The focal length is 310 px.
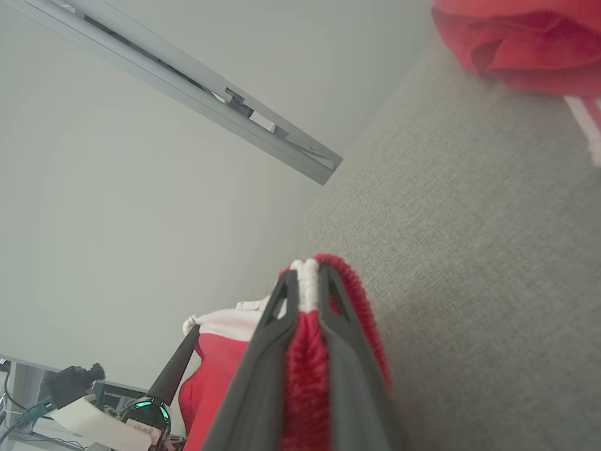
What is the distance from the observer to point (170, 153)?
502 mm

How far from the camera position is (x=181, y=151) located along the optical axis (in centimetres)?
50.0

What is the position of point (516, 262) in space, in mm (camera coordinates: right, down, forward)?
(88, 15, 123)

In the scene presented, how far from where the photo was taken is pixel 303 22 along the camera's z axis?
383 millimetres

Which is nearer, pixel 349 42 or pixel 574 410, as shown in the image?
pixel 574 410

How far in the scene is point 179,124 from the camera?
0.47 meters

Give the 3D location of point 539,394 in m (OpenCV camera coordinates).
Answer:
(0.079, 0.056, 0.098)

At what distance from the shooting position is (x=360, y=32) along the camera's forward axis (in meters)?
0.39

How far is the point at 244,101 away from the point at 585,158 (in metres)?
0.41

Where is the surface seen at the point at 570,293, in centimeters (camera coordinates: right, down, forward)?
(9.2, 2.3, 10.2)

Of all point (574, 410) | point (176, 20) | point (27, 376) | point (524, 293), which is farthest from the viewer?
point (27, 376)

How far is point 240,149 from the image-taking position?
1.635 ft

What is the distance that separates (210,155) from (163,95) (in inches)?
4.30

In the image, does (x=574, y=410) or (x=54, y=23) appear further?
(x=54, y=23)

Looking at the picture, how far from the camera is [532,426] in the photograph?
0.10 m

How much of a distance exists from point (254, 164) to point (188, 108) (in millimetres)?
129

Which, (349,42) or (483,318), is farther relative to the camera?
(349,42)

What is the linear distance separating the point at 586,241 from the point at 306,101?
39.8cm

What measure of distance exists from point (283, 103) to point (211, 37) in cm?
12.5

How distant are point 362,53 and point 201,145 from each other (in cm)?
27.6

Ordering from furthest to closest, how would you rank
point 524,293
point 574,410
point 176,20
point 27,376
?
point 27,376, point 176,20, point 524,293, point 574,410

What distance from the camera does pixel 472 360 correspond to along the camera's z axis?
4.83 inches

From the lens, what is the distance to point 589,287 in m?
0.10
